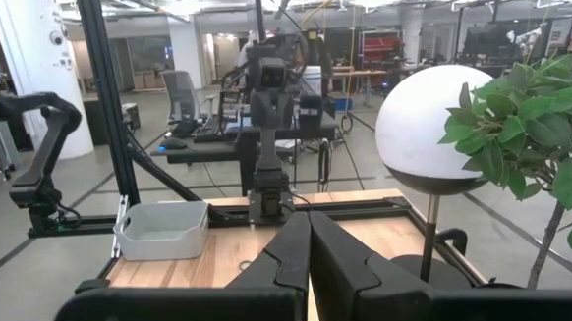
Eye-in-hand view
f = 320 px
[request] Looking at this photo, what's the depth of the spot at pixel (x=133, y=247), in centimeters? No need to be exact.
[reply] 69cm
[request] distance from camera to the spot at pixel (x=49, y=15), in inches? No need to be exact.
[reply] 134in
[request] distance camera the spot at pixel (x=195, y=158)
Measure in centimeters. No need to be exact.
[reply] 127cm
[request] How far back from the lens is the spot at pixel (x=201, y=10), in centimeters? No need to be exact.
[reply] 410cm
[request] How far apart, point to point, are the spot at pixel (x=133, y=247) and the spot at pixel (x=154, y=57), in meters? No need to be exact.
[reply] 4.10m
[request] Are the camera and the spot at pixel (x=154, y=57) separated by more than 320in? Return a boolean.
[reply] false
